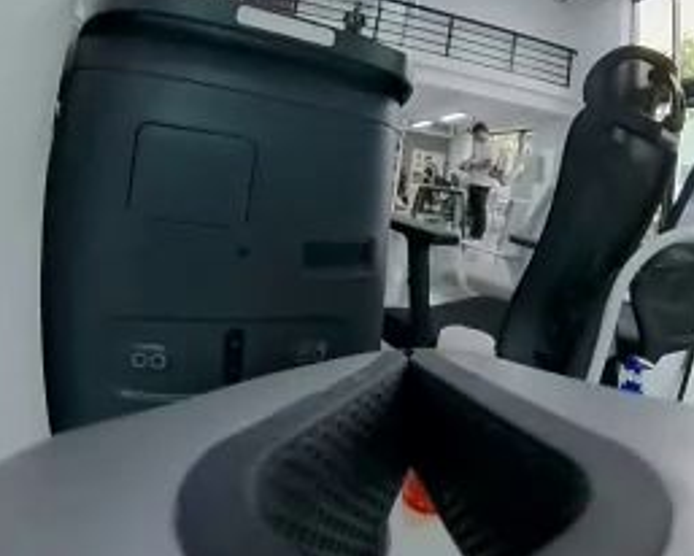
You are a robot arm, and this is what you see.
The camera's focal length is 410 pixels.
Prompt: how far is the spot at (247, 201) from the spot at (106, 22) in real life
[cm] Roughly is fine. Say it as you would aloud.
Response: Thirty centimetres

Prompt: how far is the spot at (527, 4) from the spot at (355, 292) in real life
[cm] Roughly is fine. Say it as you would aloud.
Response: Six hundred ninety-nine centimetres

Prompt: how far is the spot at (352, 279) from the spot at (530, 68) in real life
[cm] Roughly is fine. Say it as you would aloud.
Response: Six hundred seventy-two centimetres

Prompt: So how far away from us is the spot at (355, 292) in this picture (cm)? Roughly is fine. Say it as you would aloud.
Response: Sixty-seven centimetres

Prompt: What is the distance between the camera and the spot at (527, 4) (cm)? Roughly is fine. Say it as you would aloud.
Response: Five hundred twenty-one centimetres

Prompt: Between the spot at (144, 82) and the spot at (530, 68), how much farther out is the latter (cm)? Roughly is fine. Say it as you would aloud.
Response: Five hundred eighteen centimetres

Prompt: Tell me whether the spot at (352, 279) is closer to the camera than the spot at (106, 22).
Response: No

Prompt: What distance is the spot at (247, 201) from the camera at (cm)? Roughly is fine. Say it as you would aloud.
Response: Fifty-five centimetres

